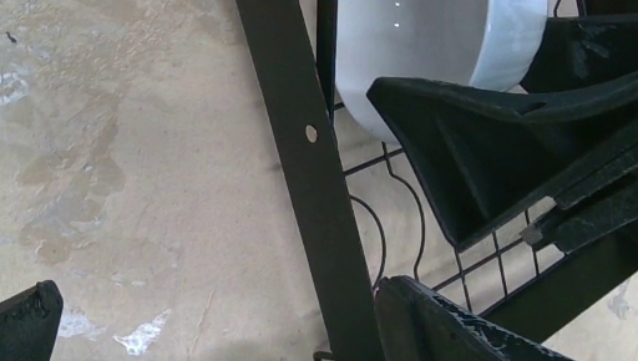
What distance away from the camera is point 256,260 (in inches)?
11.71

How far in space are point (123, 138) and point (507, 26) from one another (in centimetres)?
17.5

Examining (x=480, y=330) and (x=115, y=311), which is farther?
(x=115, y=311)

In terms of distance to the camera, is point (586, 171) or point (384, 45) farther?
point (384, 45)

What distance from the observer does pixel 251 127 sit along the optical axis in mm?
295

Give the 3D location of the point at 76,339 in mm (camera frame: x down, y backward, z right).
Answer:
(76, -243, -117)

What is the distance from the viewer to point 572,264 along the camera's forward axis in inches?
15.16

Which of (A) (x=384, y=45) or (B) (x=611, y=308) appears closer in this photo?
(A) (x=384, y=45)

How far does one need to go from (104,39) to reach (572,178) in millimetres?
208

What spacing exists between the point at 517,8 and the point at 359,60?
3.24 inches

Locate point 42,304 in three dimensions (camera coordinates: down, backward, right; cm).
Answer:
(3.1, -12.6, -6.9)

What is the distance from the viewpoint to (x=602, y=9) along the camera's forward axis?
419mm

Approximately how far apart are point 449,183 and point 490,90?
3.9cm

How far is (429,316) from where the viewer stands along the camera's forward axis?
0.123 m

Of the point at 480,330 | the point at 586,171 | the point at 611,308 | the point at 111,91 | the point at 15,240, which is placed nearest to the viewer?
the point at 480,330

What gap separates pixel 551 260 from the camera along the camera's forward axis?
1.442 feet

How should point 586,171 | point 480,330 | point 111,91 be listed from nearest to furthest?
point 480,330 → point 586,171 → point 111,91

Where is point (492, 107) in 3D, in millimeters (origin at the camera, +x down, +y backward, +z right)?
(-24, -189, 58)

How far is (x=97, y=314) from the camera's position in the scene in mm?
249

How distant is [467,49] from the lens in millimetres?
211

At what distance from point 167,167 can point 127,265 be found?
0.054 m

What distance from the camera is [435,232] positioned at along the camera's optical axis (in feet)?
1.225

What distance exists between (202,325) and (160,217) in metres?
0.063
